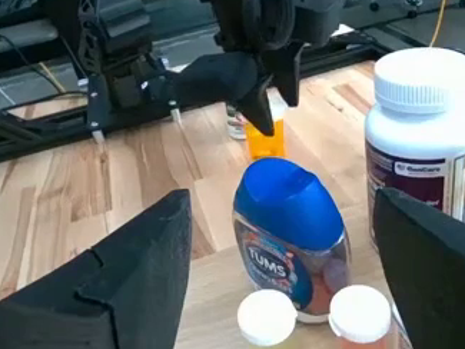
- range to the blue-capped bottle at x=289, y=228: 0.231 m
- camera-to-white bottle at x=424, y=126 distance: 0.242 m
- the blue-capped bottle at x=289, y=228 maximum length: 0.094 m
- the blue-capped bottle at x=289, y=228 → the white bottle at x=424, y=126 length: 0.088 m
